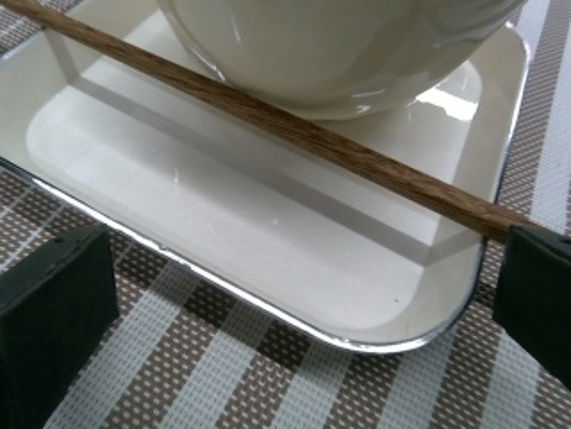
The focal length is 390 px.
Checking: how far is the wooden chopstick @ (320, 142) from my camera right now? Measure in centimetres.
Answer:
10.5
Say the depth of the bowl @ (338, 45). Measure in centimetres.
Answer:
8.6
Which is farther away in this picture, the spot at pixel (248, 294) or the spot at pixel (198, 158)?
Answer:
spot at pixel (198, 158)
The wooden chopstick @ (320, 142) is how far from the white tray @ (186, 222)? Measure in centimetres.
Answer:
4.5
I want to know how far the spot at pixel (248, 294) is from the bowl @ (338, 45). Measure in centimetres.
Answer:
5.9
Find the depth of the spot at pixel (311, 410). Measure in centimetres.
Answer:
9.4
Going by depth from the camera, is the spot at pixel (539, 322) the nearer one relative to the spot at pixel (236, 156)? (yes/no)
Answer:
Yes.
